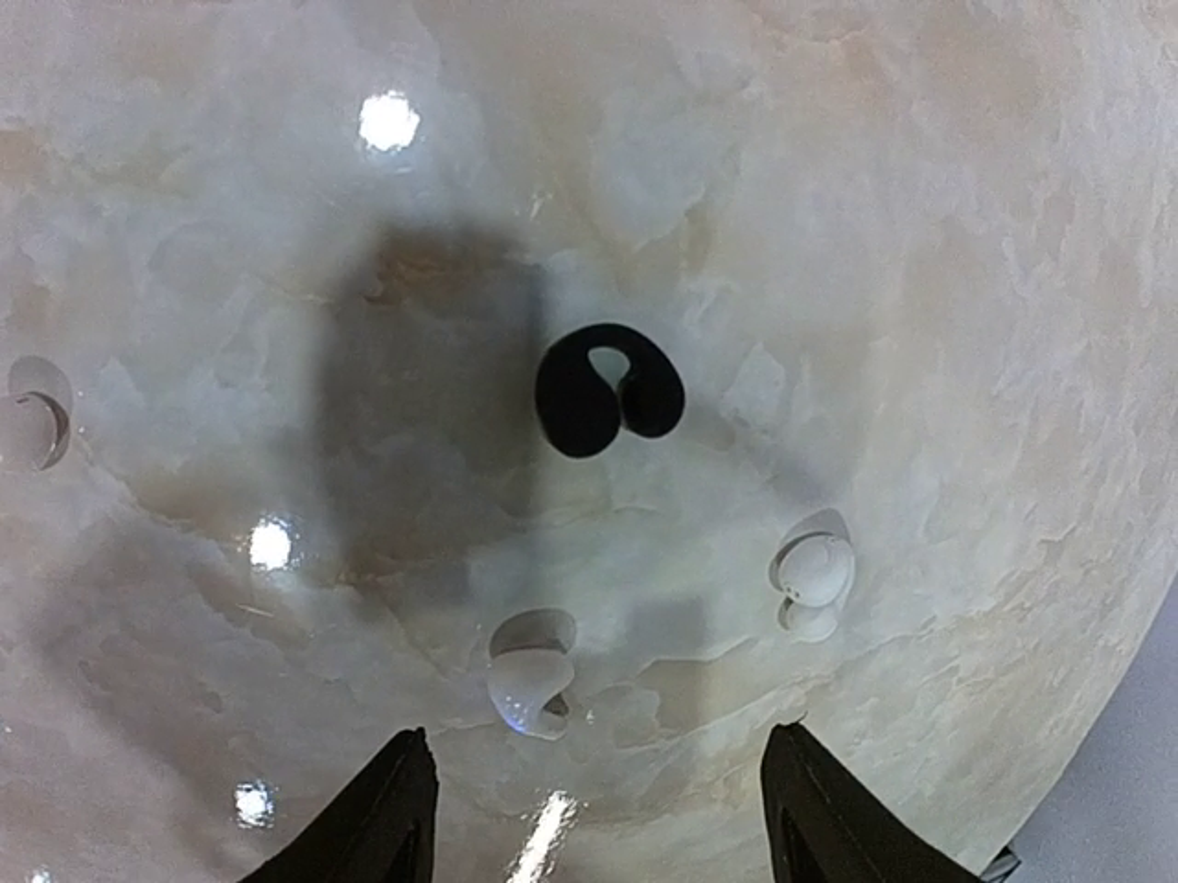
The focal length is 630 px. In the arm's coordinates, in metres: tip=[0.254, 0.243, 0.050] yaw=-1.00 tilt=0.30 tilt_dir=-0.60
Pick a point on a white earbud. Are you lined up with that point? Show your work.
White earbud: pixel (529, 679)
Where the gripper would land: (544, 627)
Gap right in the image ≈ -0.004 m
Gap up in the image ≈ -0.014 m
Image right, in the arm's axes = (cos(yaw), sin(yaw)) = (cos(-1.00), sin(-1.00)) = (0.540, -0.841)
Image up, in the arm's axes = (-sin(yaw), cos(yaw)) = (0.841, 0.540)
Move = gap right × image right + gap up × image up = -0.004 × (0.540, -0.841) + (-0.014) × (0.841, 0.540) = (-0.014, -0.004) m
Target = tip + move = (0.254, 0.243) + (-0.014, -0.004) = (0.240, 0.239) m
Distance to move = √((-0.014)² + (-0.004)²) = 0.015 m
Lined up (within 0.02 m)? 0.015 < 0.02, so yes
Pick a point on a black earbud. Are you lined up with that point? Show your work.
Black earbud: pixel (582, 412)
Where the gripper would land: (544, 627)
Gap right in the image ≈ 0.007 m
Gap up in the image ≈ 0.050 m
Image right, in the arm's axes = (cos(yaw), sin(yaw)) = (cos(-1.00), sin(-1.00)) = (0.540, -0.841)
Image up, in the arm's axes = (-sin(yaw), cos(yaw)) = (0.841, 0.540)
Move = gap right × image right + gap up × image up = 0.007 × (0.540, -0.841) + 0.050 × (0.841, 0.540) = (0.046, 0.021) m
Target = tip + move = (0.254, 0.243) + (0.046, 0.021) = (0.300, 0.264) m
Distance to move = √(0.046² + 0.021²) = 0.051 m
Lined up (within 0.02 m)? 0.051 ≥ 0.02, so no
